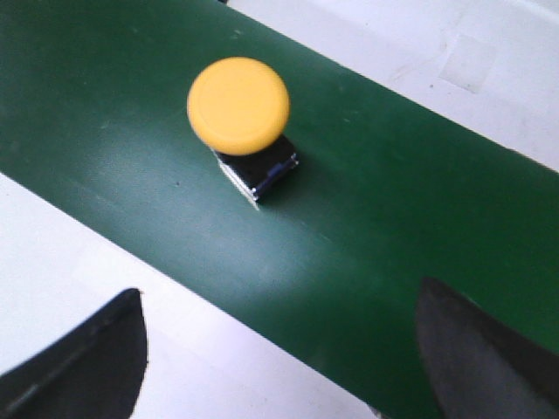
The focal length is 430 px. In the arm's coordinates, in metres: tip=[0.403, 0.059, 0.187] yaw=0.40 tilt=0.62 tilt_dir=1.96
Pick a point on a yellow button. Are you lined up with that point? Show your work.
Yellow button: at (238, 102)
Where the gripper would land if lowered straight down: (285, 317)
Error right in the picture ≈ -0.015 m
Error up in the picture ≈ 0.075 m
Picture right, in the arm's axes = (cos(yaw), sin(yaw)) = (cos(0.40), sin(0.40)) = (0.921, 0.389)
Picture up, in the arm's axes = (-sin(yaw), cos(yaw)) = (-0.389, 0.921)
Move = error right × picture right + error up × picture up = -0.015 × (0.921, 0.389) + 0.075 × (-0.389, 0.921) = (-0.043, 0.063) m
Target = tip + move = (0.403, 0.059) + (-0.043, 0.063) = (0.360, 0.122) m
Distance to move = √((-0.043)² + 0.063²) = 0.076 m
Lined up (within 0.02 m)? 0.076 ≥ 0.02, so no
